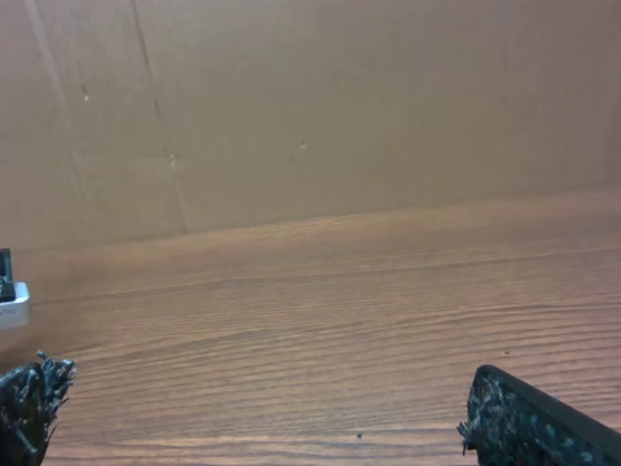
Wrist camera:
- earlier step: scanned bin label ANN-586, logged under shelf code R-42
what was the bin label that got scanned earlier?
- the bin label scanned was ANN-586.
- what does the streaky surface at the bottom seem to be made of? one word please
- wood
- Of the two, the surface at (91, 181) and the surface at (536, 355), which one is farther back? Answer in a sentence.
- The surface at (91, 181) lies farther out.
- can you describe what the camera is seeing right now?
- a mostly empty brown surface with streaky grain runs up to a plain, scuffed tan panel at the back. dark, frayed-looking gripper tips poke in at the bottom corners, and a small grey and black object is cut off at the left edge.
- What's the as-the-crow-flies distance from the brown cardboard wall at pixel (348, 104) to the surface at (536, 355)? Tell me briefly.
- Around 14.7 inches, point to point.
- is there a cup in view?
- no, there's no cup in view.
